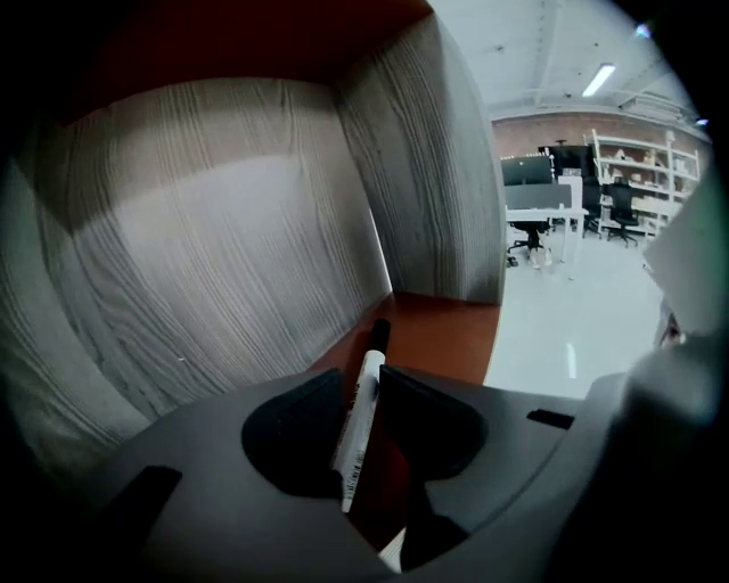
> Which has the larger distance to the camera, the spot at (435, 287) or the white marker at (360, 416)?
the spot at (435, 287)
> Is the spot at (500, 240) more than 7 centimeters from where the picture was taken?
yes
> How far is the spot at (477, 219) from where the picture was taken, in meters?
0.120 meters
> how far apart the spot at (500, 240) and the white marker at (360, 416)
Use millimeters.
166 millimeters
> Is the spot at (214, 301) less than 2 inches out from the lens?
no
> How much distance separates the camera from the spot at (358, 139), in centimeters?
14.5 centimeters
